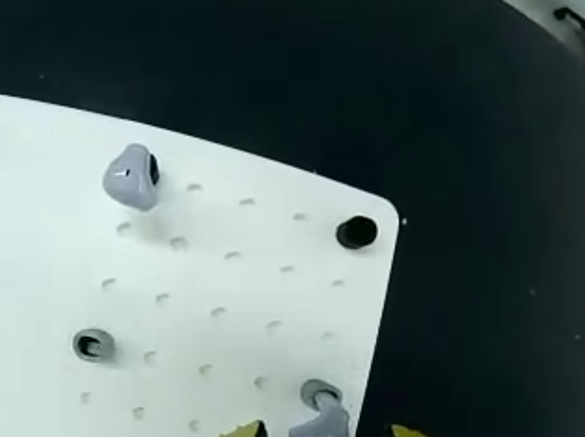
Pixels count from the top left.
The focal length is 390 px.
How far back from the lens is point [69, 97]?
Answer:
14.0 centimetres.
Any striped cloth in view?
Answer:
Nope.
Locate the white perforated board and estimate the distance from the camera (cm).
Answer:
[2, 279], 11.3 centimetres
